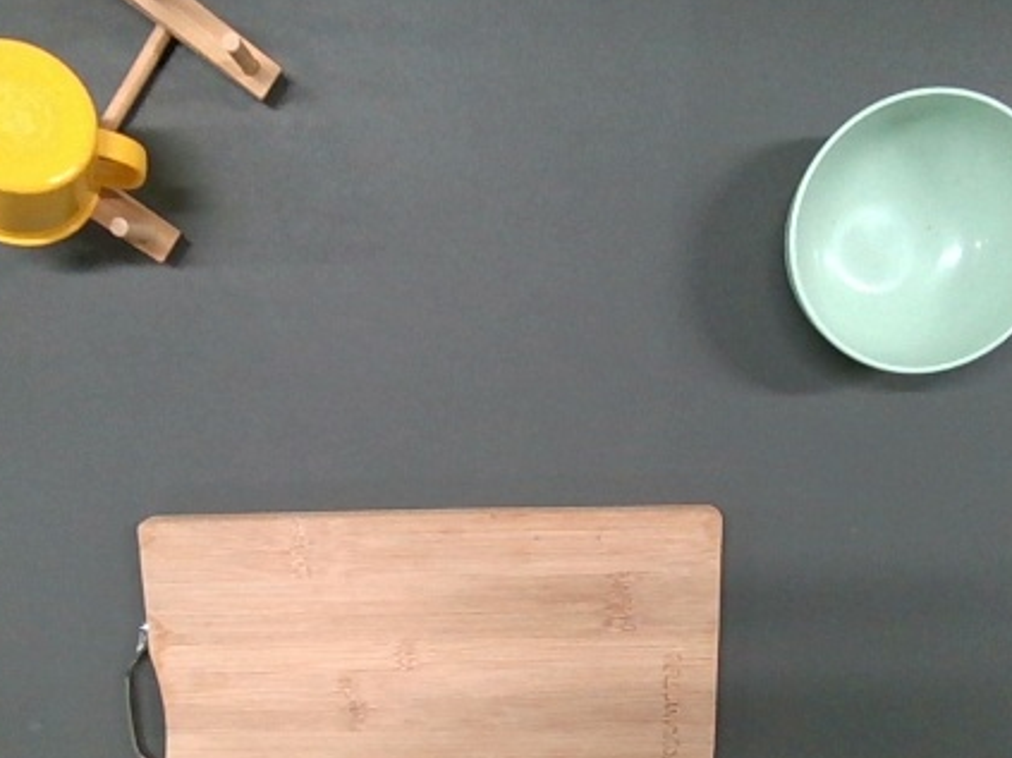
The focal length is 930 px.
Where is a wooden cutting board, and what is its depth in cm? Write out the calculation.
Location: (422, 699)
Opposite edges: (163, 706), (713, 698)
Apparent size = √((713 - 163)² + (706 - 698)²) = 550 px
Real size ≈ 32.5 cm
Depth = focal length × real size / apparent size = 930 × 32.5 / 550 = 55.0 cm
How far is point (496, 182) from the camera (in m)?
0.50
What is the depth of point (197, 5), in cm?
45.8
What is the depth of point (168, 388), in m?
0.52
